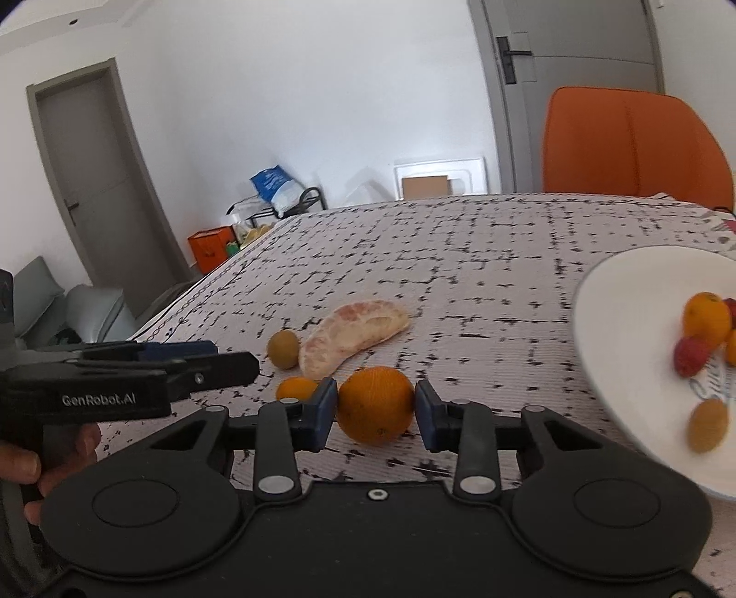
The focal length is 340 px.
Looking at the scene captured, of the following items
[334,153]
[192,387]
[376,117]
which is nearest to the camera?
[192,387]

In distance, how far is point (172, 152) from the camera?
211.3 cm

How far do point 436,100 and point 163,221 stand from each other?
2.172 m

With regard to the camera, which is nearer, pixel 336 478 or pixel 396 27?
pixel 336 478

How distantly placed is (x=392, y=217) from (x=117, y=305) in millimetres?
1440

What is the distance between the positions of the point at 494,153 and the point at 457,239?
1.389m

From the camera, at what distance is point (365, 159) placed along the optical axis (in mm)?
1745

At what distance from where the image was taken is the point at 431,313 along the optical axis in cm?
26.3

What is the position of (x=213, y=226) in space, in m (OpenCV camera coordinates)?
(-1.271, -0.595, 2.386)

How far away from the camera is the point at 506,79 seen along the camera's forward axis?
1227 mm

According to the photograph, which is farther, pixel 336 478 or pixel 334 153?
pixel 334 153

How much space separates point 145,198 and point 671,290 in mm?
2922

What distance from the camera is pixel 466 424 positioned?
8.4cm

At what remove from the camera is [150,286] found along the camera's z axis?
7.528ft

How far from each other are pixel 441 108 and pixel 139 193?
225.2cm

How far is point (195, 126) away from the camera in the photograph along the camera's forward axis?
6.308ft

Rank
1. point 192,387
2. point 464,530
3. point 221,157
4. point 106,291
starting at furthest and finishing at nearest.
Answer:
1. point 221,157
2. point 106,291
3. point 192,387
4. point 464,530

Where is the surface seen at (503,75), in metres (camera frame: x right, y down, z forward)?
(0.565, -1.026, 1.221)

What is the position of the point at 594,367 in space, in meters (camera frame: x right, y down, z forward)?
(0.102, 0.030, 0.137)

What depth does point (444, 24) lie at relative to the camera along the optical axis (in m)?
1.172

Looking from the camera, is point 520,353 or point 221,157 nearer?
point 520,353

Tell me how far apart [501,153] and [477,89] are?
1.087ft

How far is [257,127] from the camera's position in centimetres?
182.2
